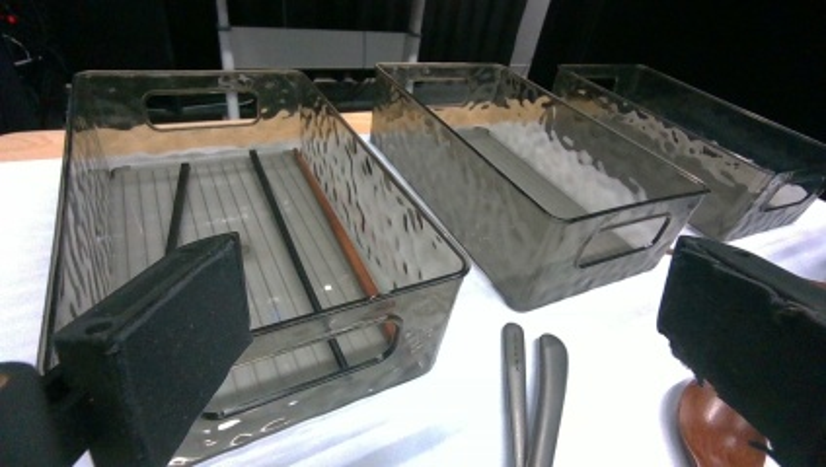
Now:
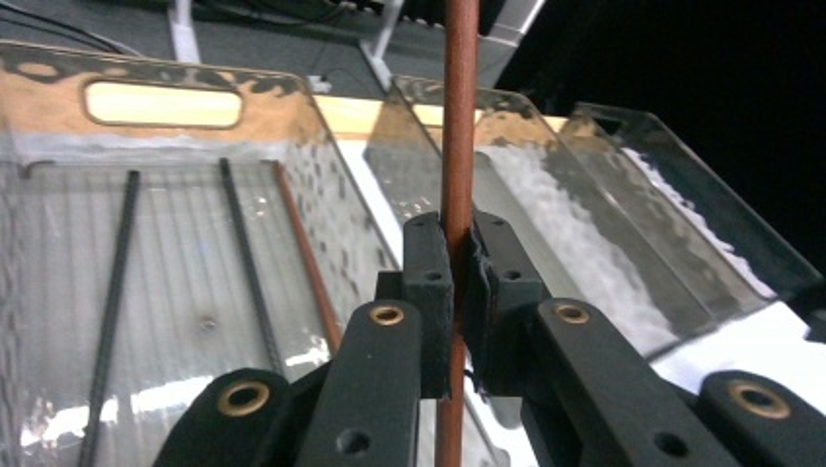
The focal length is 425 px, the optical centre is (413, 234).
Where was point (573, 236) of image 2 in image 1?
[570, 166]
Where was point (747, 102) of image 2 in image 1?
[770, 54]
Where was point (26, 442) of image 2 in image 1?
hidden
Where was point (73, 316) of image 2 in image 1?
[146, 252]
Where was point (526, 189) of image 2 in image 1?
[523, 143]
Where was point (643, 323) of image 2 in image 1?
hidden
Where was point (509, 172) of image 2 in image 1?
[506, 134]
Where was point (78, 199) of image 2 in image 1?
[147, 187]
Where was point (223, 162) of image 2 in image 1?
[252, 154]
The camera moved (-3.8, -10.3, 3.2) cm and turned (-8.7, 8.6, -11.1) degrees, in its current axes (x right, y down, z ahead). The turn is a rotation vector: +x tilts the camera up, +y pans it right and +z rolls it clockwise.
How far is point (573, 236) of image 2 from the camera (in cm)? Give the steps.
Match in image 1: (570, 166)
Lens distortion: small
Without the rotation = (570, 166) rotated by (8.7, -8.6, 11.1) degrees = (521, 128)
Shift in y = 128 − 236 = -108 px
Pixels from centre = 128 − 234 = -106 px
Depth = (focal length × move down − pixels from centre × move ahead) ÷ shift = (425 × (-10.3) − (-106) × 3.2) ÷ (-108) = (-4377.5 − (-339.2)) ÷ (-108) = -4038.3 ÷ (-108) = 37.4 cm
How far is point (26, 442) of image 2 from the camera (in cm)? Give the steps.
Match in image 1: hidden, so can't triangulate
Depth by eye ≈ 17.0 cm
